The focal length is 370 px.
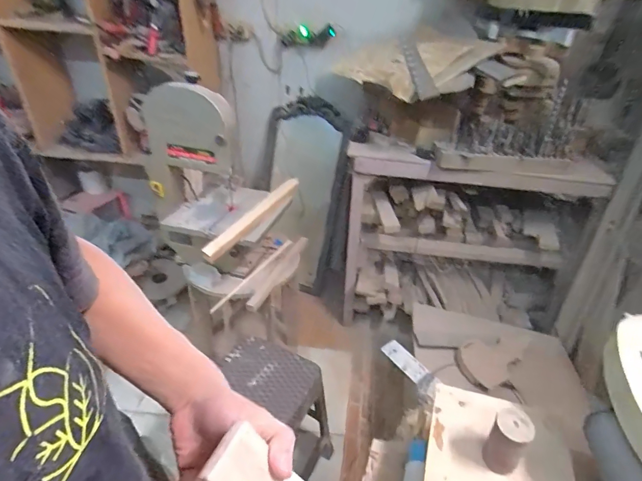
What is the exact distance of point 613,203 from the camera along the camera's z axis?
47.97 inches

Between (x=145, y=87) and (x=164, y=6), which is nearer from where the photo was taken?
(x=164, y=6)

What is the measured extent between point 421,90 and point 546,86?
459mm

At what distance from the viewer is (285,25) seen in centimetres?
151.9

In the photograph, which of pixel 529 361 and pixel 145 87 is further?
pixel 145 87

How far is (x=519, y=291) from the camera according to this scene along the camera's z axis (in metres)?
1.69

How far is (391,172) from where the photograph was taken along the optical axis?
130.7cm

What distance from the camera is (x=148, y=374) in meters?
0.38

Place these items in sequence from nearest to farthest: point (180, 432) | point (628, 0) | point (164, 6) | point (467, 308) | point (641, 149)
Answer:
1. point (180, 432)
2. point (628, 0)
3. point (641, 149)
4. point (164, 6)
5. point (467, 308)

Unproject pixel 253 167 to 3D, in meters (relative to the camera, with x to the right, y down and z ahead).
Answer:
(-0.335, -0.372, 1.938)

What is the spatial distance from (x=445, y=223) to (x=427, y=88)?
1.778 feet

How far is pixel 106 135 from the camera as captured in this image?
5.451 ft

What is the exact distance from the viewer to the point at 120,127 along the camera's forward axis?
164.0 cm

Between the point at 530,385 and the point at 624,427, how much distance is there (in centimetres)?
85.1

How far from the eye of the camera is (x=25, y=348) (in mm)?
203

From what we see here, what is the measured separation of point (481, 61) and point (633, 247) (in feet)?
2.88

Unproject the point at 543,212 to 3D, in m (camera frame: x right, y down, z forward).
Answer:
(0.859, -0.107, 1.354)

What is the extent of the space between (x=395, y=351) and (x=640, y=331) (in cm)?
46.6

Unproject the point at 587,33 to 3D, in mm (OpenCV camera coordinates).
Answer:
(915, -708, 1189)

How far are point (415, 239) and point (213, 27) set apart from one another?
116.4 centimetres

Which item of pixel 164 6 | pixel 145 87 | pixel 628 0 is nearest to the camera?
pixel 628 0

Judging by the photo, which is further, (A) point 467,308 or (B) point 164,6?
(A) point 467,308

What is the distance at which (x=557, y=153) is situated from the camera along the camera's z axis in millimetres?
1359
